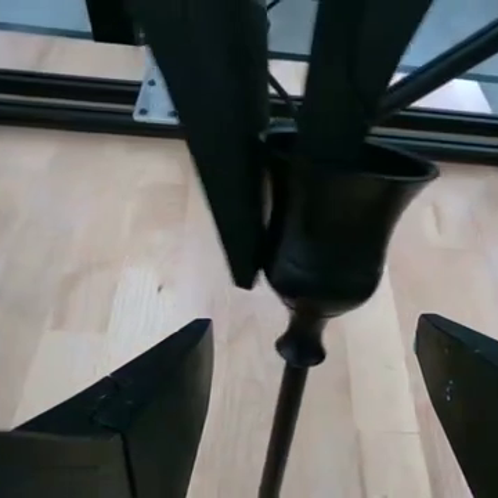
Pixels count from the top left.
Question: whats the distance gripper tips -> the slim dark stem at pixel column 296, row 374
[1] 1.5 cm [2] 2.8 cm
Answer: 1

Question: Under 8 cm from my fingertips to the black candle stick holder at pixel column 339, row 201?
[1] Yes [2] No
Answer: 1

